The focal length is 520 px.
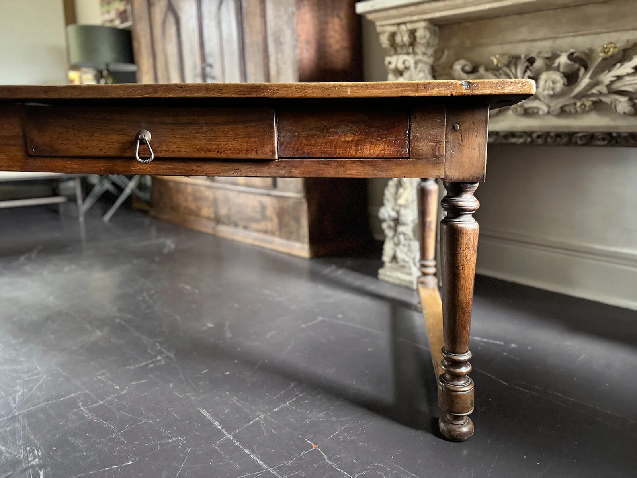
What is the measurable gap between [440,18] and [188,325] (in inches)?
58.3

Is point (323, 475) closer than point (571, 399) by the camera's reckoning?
Yes

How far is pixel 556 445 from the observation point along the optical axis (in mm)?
1155

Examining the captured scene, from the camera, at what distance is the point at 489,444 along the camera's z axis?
1.17m

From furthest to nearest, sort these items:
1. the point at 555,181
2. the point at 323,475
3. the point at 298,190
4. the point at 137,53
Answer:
the point at 137,53, the point at 298,190, the point at 555,181, the point at 323,475

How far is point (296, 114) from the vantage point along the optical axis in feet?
3.31

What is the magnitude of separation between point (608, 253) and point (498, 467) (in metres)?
1.27

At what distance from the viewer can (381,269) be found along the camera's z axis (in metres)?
2.40

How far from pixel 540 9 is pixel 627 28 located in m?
0.29

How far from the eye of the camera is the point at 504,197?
2309 millimetres

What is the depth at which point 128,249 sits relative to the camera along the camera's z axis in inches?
122

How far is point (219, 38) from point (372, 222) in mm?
1421

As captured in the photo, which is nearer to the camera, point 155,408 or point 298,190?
point 155,408

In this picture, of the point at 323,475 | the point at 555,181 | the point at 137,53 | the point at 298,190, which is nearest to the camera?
the point at 323,475

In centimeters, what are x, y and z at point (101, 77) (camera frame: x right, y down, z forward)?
(-198, -146, 472)

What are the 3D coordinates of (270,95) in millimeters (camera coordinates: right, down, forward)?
(-86, -257, 934)

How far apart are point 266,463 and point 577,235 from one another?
63.4 inches

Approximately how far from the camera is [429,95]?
3.05 ft

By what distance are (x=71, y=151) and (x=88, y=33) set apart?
359 cm

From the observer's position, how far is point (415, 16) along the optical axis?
1978 mm

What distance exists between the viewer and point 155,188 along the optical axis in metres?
4.07

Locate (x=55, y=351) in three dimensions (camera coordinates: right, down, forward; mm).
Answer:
(-870, 373, 1718)

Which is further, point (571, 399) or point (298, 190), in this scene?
point (298, 190)
